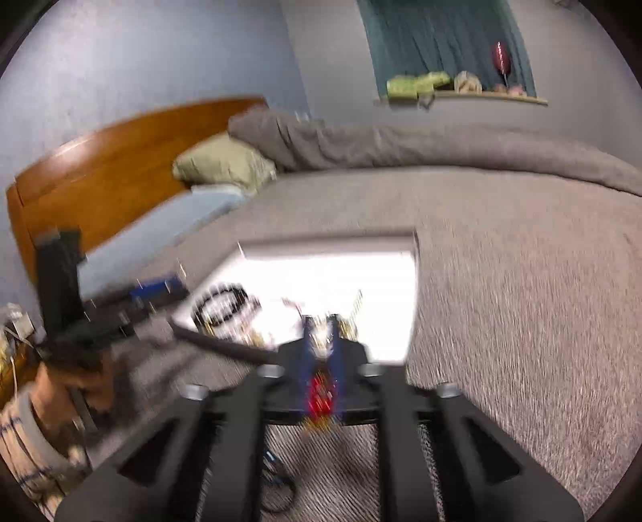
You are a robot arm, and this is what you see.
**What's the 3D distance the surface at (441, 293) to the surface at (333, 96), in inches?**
93.9 inches

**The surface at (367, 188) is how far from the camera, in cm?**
64.5 centimetres, roughly.

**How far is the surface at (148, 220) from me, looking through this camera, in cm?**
It's 70.9 centimetres away.

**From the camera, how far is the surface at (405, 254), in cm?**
Roughly 31.1 centimetres from the viewpoint.

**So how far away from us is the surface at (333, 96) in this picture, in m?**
I'd estimate 1.979 metres.

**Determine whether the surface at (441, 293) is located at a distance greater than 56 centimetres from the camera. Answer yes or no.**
no

